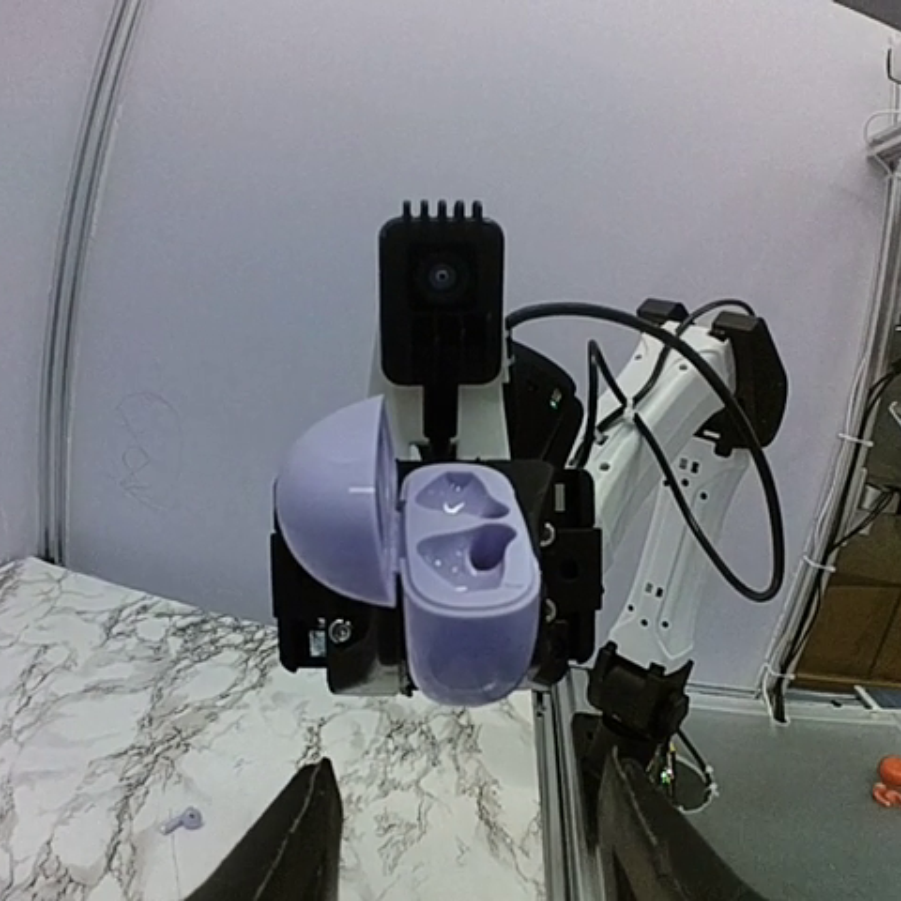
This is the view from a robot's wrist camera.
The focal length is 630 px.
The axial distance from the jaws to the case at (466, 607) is 0.7 centimetres.
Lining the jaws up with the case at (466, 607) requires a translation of 0.1 centimetres to the left and 3.4 centimetres up.
